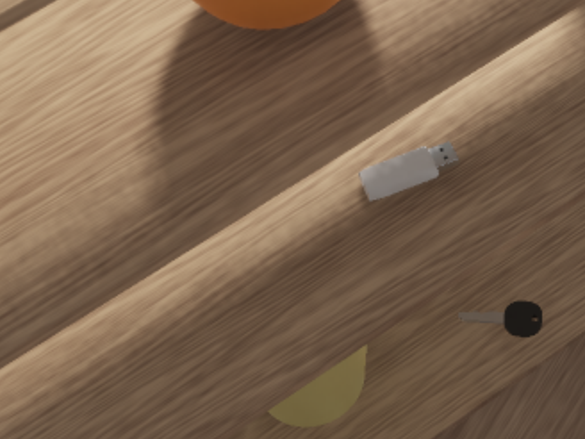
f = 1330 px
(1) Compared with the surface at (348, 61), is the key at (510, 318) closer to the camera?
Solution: No.
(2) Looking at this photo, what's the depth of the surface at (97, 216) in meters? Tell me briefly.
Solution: It's roughly 0.493 m from the lens.
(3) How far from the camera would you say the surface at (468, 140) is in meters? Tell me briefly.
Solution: Its depth is about 0.655 m.
